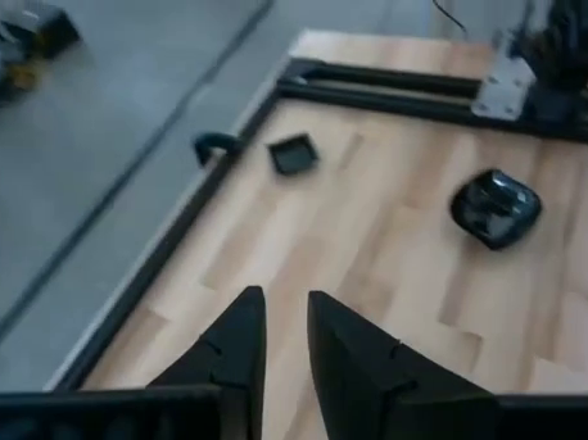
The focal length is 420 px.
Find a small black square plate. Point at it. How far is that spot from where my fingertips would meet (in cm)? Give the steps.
Where the fingertips would meet: pixel (289, 307), depth ≈ 11.0 cm
Small black square plate: pixel (294, 155), depth ≈ 57.5 cm
Forward = object depth − fingertip depth = 57.5 − 11.0 = 46.5 cm
Right of the fingertips ≈ 5.0 cm
Down from the fingertips ≈ -12.8 cm
Straight-line distance = √(forward² + right² + down²) = √(46.5² + 5.0² + (-12.8)²) = 48.5 cm
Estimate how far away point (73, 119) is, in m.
2.42
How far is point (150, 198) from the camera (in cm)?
188.1
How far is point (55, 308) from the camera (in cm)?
164.9
